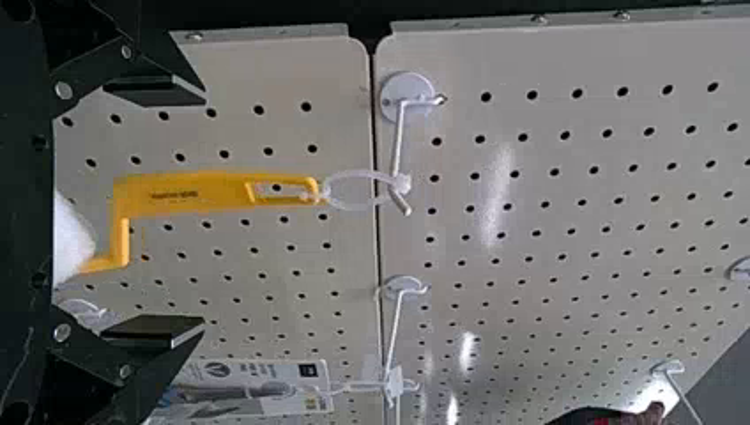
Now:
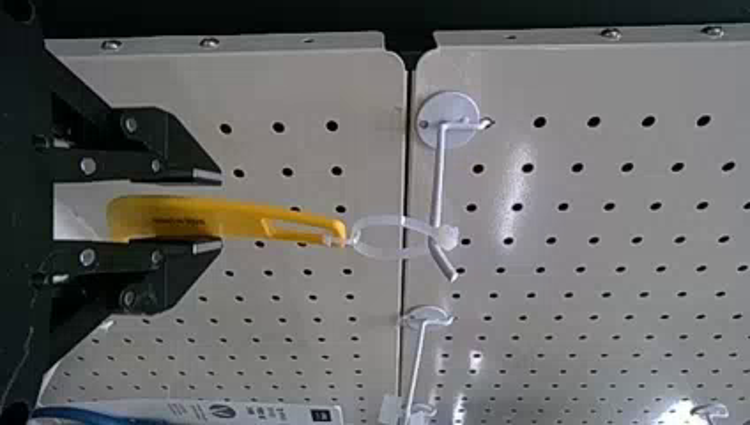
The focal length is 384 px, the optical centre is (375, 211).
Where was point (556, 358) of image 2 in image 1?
[524, 323]
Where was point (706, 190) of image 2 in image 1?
[634, 153]
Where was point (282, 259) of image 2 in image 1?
[266, 236]
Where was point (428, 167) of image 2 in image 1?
[393, 141]
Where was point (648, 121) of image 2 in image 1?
[577, 93]
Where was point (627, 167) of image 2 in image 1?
[564, 135]
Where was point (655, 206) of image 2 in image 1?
[593, 170]
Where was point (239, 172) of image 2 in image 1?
[224, 153]
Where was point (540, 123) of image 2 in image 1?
[486, 97]
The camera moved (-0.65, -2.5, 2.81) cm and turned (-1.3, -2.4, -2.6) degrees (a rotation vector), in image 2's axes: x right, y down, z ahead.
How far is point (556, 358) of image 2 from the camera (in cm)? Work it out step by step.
In image 1: (524, 323)
Lens distortion: small
Corrected for the turn = (524, 323) rotated by (1.3, 2.4, 2.6) degrees = (537, 322)
Parallax in y = 322 - 358 = -36 px
Pixels from centre = 322 - 211 = 111 px
Depth = (focal length * move down - pixels from centre * move ahead) / parallax = (384 * (-2.5) - 111 * 2.81) / (-36) = (-960 - 311.91) / (-36) = -1271.91 / (-36) = 35.3 cm
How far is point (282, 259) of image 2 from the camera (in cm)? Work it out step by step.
In image 1: (266, 236)
Lens distortion: small
Corrected for the turn = (266, 236) rotated by (1.3, 2.4, 2.6) degrees = (282, 222)
Parallax in y = 222 - 259 = -37 px
Pixels from centre = 222 - 211 = 11 px
Depth = (focal length * move down - pixels from centre * move ahead) / parallax = (384 * (-2.5) - 11 * 2.81) / (-37) = (-960 - 30.91) / (-37) = -990.91 / (-37) = 26.8 cm
